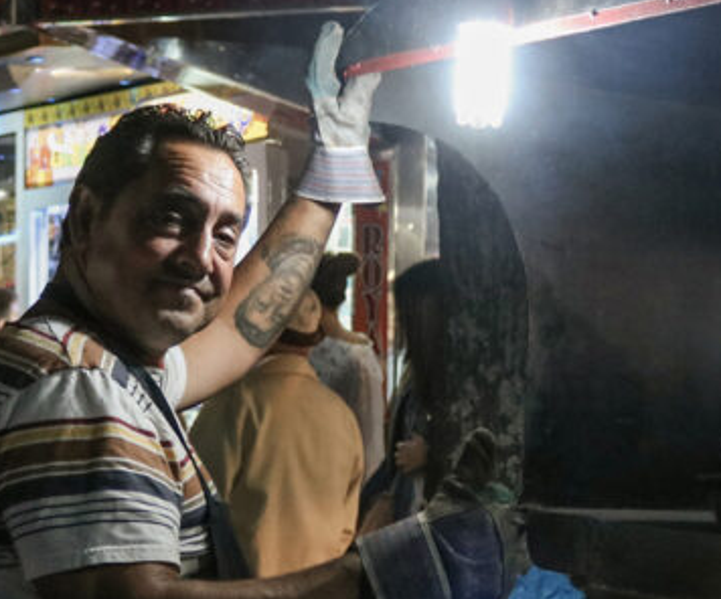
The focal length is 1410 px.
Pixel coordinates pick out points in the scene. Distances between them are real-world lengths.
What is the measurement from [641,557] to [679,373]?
925mm

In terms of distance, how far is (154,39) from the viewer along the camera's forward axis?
817 centimetres

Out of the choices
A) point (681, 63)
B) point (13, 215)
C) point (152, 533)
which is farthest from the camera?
point (13, 215)

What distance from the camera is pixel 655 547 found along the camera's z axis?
131 inches

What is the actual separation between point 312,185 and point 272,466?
172 centimetres

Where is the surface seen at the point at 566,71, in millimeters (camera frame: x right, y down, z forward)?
(587, -651, 3992)

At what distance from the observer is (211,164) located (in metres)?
2.43

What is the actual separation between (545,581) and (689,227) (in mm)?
1200

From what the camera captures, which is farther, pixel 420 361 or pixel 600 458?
pixel 420 361

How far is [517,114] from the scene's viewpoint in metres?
4.06

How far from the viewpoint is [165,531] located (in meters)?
2.07

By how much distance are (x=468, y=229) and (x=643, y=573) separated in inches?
66.8

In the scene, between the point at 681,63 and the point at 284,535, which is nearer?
the point at 681,63

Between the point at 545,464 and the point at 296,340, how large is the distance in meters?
1.62

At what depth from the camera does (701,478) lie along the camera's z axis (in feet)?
11.6

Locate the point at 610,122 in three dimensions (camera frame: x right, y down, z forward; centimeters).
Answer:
(74, -53, 413)

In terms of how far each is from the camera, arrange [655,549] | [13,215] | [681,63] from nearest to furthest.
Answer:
[655,549], [681,63], [13,215]

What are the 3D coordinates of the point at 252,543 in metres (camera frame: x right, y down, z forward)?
(-0.40, 0.90, 5.23)

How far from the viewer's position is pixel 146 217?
92.8 inches

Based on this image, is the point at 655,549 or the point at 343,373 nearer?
the point at 655,549

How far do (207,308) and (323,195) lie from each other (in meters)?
1.41

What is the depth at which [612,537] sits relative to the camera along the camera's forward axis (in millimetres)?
3445

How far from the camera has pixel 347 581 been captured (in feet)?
7.04
